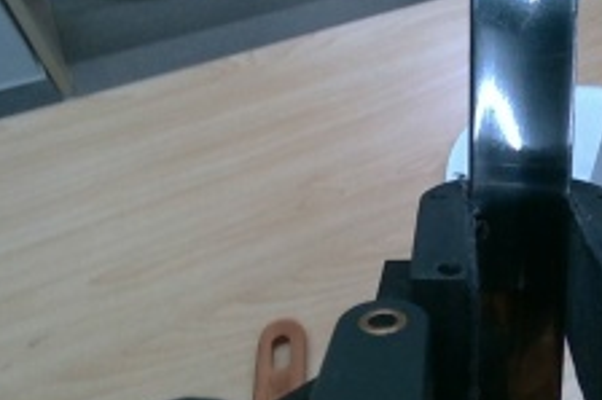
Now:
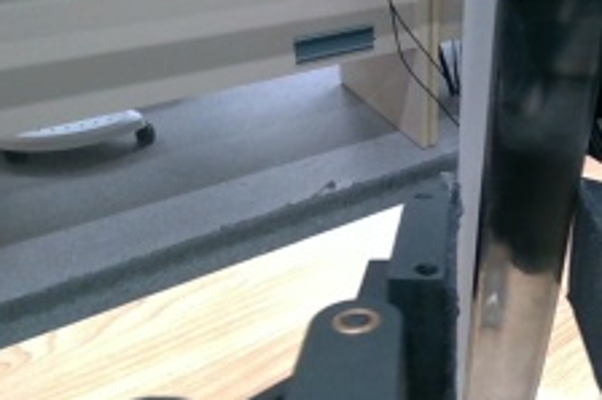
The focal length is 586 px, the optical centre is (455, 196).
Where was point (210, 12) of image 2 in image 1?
out of view
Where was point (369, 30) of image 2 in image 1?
out of view
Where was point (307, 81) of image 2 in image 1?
out of view
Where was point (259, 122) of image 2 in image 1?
out of view
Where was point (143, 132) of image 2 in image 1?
out of view
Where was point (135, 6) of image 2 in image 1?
out of view
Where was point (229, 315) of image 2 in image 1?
[386, 47]
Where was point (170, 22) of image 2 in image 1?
out of view
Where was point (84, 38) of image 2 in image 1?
out of view
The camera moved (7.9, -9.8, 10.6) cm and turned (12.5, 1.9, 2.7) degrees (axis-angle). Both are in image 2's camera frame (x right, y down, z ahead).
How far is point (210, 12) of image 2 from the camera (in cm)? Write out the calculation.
Same point in image 1: out of view, so can't triangulate
Estimated depth ~ 123.2 cm
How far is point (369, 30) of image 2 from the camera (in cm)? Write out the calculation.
Same point in image 1: out of view, so can't triangulate
Estimated depth ~ 145.8 cm
